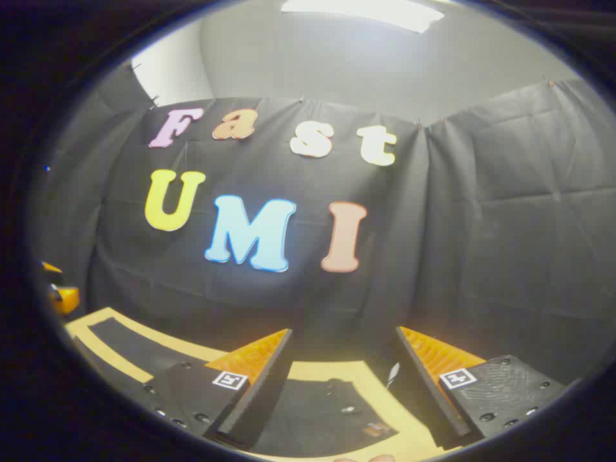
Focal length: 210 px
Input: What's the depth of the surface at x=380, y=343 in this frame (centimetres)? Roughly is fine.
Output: approximately 74 centimeters
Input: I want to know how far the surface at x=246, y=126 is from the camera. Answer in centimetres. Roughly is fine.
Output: approximately 75 centimeters
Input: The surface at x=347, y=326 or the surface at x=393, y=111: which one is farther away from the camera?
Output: the surface at x=393, y=111
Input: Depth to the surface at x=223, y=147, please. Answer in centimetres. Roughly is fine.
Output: approximately 73 centimeters
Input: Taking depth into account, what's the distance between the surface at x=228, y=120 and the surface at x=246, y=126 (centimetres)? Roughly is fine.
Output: approximately 9 centimeters
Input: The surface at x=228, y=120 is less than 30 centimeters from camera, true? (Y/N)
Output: N
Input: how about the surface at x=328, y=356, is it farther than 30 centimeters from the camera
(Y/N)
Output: Y
